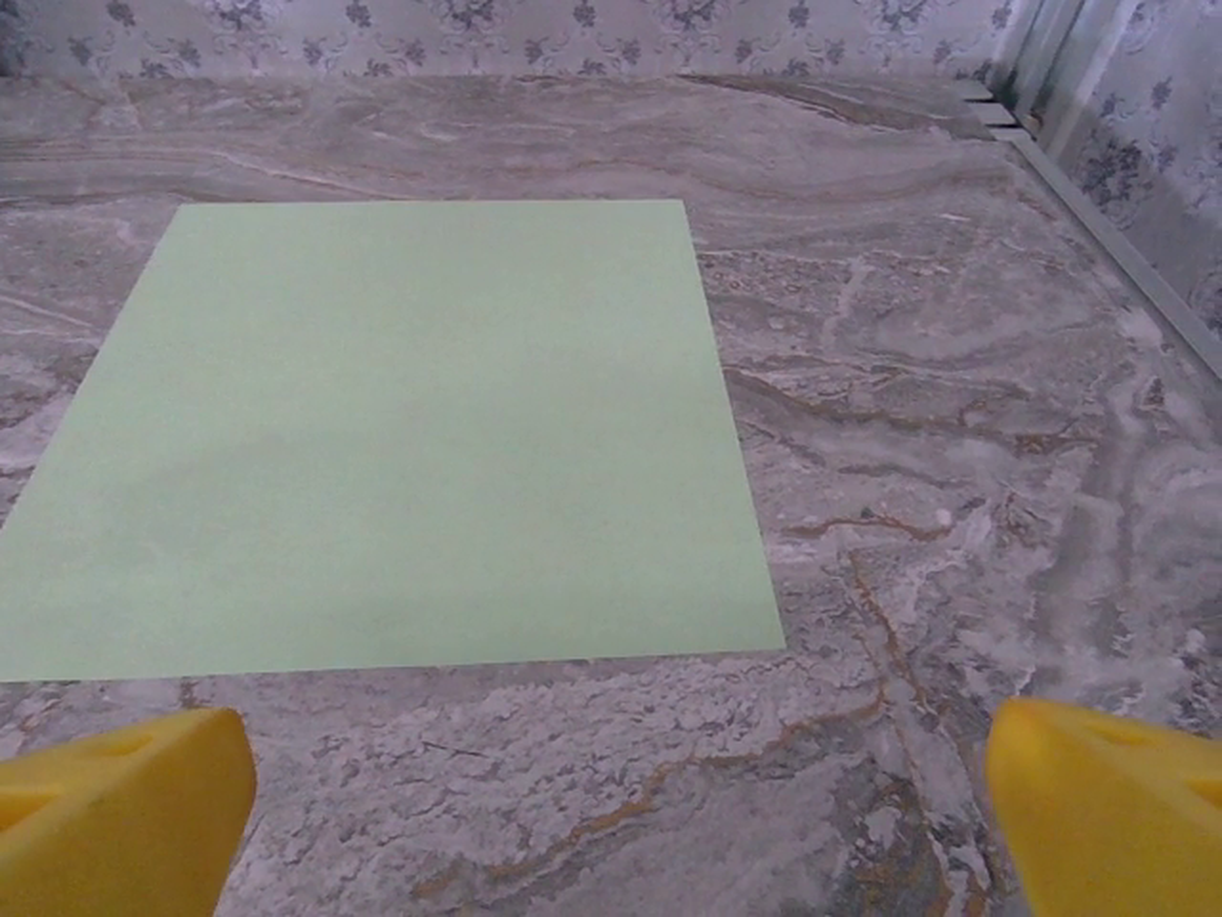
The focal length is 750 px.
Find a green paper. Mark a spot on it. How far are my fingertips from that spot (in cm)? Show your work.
Where the fingertips would meet: pixel (622, 741), depth ≈ 9.3 cm
Green paper: pixel (367, 434), depth ≈ 21.5 cm
Forward = object depth - fingertip depth = 21.5 - 9.3 = 12.2 cm
Right of the fingertips ≈ -7.2 cm
Down from the fingertips ≈ -4.3 cm
Total distance = √(forward² + right² + down²) = √(12.2² + (-7.2)² + (-4.3)²) = 14.8 cm
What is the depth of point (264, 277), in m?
0.259
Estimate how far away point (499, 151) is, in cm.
32.0
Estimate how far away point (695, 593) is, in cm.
18.6
